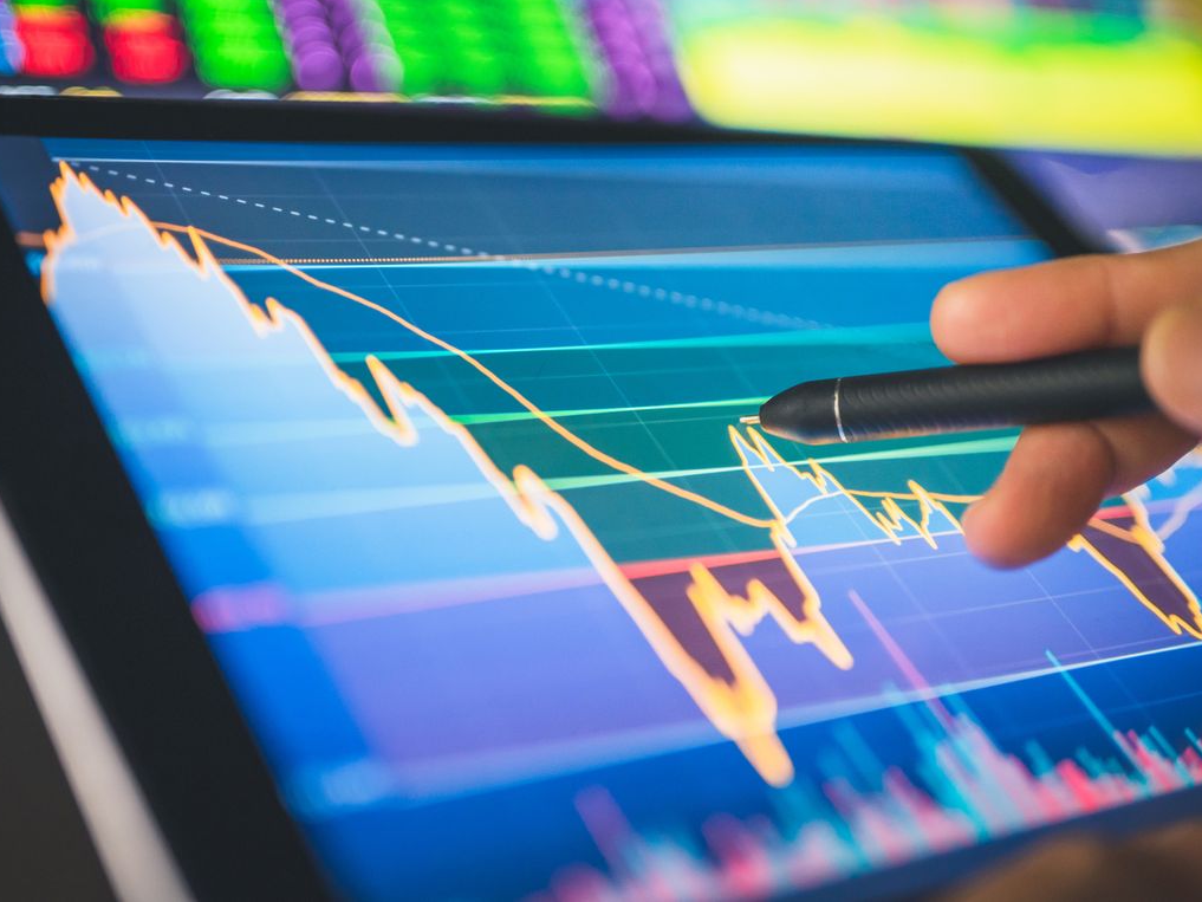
Q1. What's the distance to the stylus pen near (960, 397) from the camera position? (Unit: cm)
A1. approx. 27.0 cm

